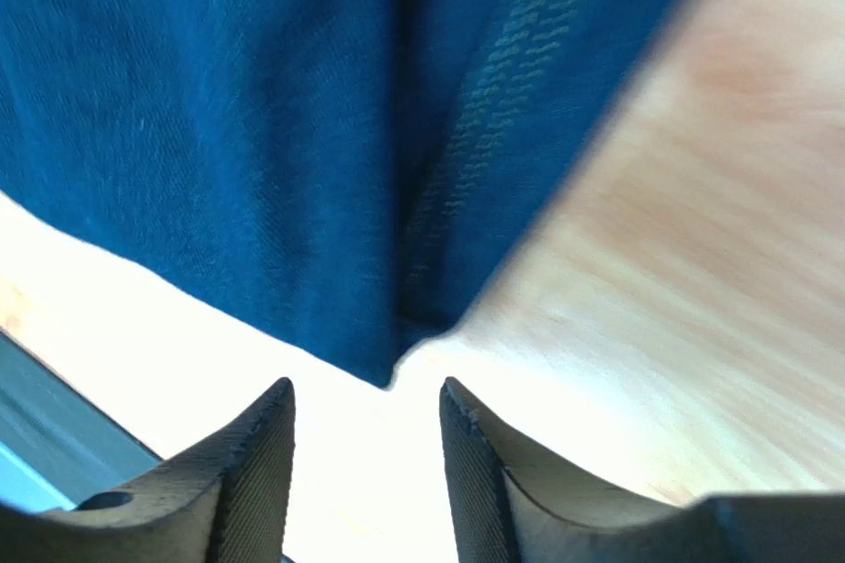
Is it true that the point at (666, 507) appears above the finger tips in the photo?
no
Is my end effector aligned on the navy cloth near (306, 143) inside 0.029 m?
no
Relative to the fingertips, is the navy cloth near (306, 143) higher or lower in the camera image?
higher
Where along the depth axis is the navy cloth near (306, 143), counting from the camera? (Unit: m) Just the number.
0.146
